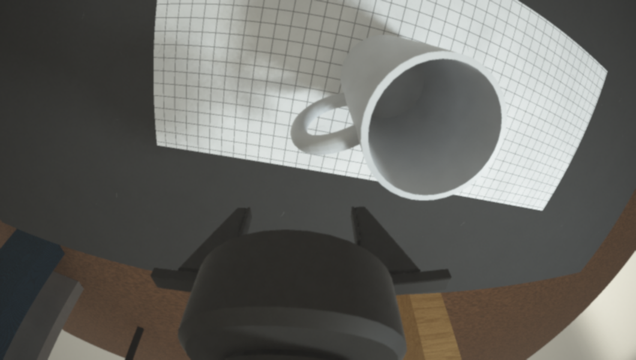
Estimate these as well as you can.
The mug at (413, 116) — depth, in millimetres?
Looks like 198 millimetres.
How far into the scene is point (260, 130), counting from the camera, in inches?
8.9 inches or so.
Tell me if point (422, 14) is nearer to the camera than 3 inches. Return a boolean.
False
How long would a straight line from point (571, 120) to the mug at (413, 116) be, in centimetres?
approx 21.2 centimetres
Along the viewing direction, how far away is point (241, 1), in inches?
6.6 inches from the camera.
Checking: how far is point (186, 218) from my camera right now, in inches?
Point (186, 218) sits about 11.0 inches away.
